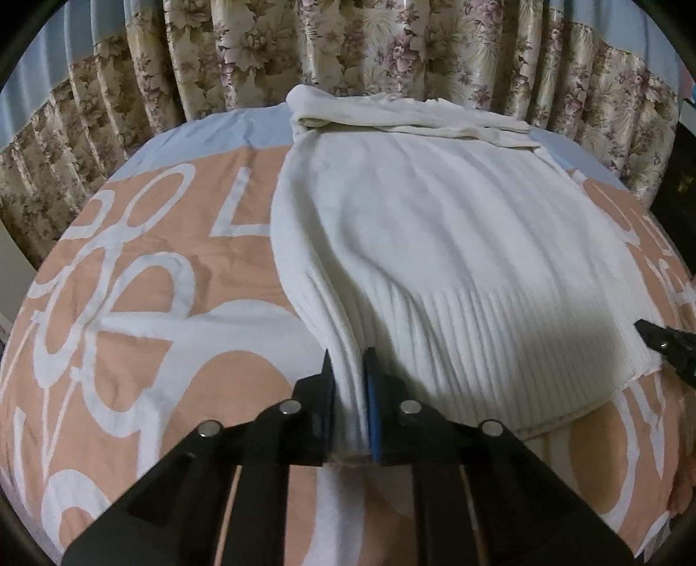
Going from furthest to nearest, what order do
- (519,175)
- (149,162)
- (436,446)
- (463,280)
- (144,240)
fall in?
(149,162) > (519,175) > (144,240) > (463,280) > (436,446)

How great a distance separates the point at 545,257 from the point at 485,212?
0.06 metres

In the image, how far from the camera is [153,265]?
173 mm

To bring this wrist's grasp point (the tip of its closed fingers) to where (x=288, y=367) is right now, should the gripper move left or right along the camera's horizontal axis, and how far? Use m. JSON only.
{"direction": "left", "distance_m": 0.029}

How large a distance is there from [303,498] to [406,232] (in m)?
0.17

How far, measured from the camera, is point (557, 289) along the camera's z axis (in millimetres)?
141

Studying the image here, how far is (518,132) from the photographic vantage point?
331mm

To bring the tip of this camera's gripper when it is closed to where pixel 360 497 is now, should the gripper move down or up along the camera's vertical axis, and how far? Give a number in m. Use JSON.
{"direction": "down", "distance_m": 0.054}

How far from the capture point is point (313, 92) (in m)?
0.31

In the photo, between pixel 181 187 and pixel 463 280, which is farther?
pixel 181 187

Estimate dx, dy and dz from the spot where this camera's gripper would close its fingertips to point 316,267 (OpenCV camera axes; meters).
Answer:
(-0.017, -0.045, 0.011)

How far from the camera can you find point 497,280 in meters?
0.15

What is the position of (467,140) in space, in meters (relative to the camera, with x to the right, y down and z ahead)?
(0.163, -0.198, 0.299)

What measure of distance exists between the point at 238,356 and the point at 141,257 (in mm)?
146

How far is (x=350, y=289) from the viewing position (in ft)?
0.48

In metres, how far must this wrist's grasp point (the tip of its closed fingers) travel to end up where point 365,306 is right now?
0.03

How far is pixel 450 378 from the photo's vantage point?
0.12m

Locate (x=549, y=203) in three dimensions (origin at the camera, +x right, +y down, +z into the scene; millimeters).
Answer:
(208, -86, 209)

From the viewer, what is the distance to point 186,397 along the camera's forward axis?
112mm

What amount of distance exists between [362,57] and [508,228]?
26.70 inches

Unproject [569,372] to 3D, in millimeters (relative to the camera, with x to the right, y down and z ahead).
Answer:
(128, 50, 109)

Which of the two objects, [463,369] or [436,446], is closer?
[436,446]

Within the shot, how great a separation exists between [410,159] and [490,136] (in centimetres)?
17.3

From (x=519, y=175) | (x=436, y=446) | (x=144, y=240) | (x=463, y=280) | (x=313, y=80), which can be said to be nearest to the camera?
(x=436, y=446)

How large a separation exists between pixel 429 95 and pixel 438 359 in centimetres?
76.3

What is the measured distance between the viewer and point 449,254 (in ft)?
0.54

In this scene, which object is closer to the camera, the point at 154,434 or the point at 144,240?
the point at 154,434
